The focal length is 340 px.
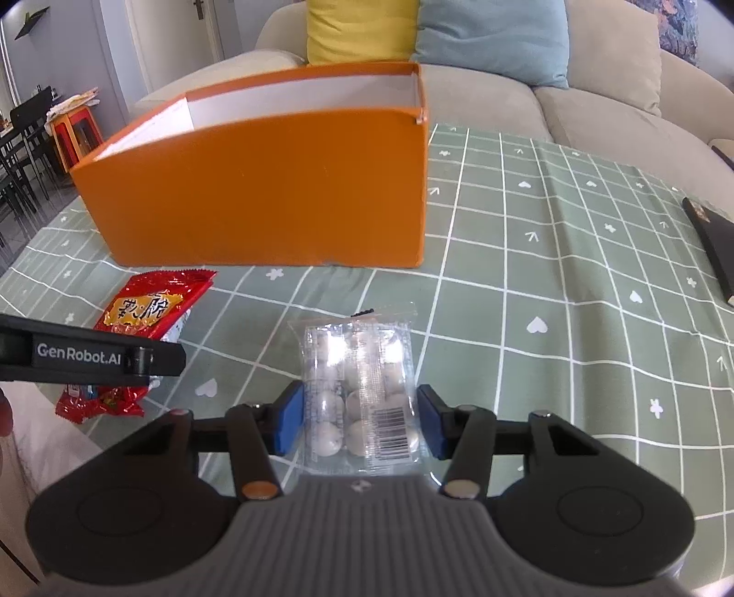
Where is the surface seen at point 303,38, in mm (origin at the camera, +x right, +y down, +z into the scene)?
(-202, -944, 908)

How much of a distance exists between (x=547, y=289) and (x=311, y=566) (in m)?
0.236

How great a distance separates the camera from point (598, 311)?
0.646 ft

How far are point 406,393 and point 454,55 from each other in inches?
36.47

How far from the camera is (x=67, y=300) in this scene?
25.8cm

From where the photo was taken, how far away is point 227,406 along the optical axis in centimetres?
18.1

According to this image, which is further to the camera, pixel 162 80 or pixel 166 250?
pixel 162 80

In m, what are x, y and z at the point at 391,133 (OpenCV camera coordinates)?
(0.016, -0.094, 0.167)

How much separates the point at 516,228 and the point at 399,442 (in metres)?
0.224

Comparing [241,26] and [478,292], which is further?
[241,26]

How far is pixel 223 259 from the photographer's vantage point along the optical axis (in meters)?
0.255

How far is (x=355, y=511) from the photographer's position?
1.97 inches

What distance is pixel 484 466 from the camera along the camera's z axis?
0.063m

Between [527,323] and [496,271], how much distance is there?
51 millimetres

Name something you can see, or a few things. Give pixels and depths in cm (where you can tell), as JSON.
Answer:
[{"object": "orange box", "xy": [257, 193], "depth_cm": 20.5}, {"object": "beige sofa", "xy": [597, 115], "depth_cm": 49.5}, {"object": "red stool", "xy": [74, 133]}, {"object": "red snack bag", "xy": [152, 308], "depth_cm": 17.0}]

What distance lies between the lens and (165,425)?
7.7 centimetres

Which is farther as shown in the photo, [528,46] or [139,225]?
[528,46]

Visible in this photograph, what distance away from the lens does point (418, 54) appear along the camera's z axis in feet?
2.451
